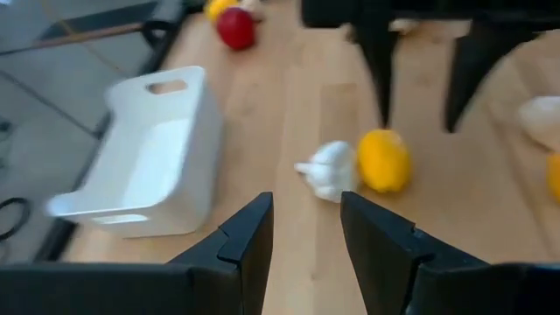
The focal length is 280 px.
Depth of pixel (458, 252) from the viewer? Tell me briefly.
That's 6.2 centimeters.

please estimate depth for pixel (542, 139)
Tell me briefly.
It's roughly 26.8 centimeters from the lens.

distance camera pixel (126, 61)
Tell me briefly.
The depth is 233.8 centimeters.

I need to know which of pixel (434, 245) and pixel (303, 135) is farther from the camera. Tell me briefly.
It would be pixel (303, 135).

Compute the depth of pixel (487, 178) in camera coordinates. Tell me briefly.
Roughly 27.0 centimeters from the viewpoint.

How far off is pixel (385, 150) from whoever took this picture? Tell me briefly.
I'd estimate 26.6 centimeters.

How far is pixel (487, 178) located from pixel (303, 135)? Tell me briefly.
Looks like 19.8 centimeters.

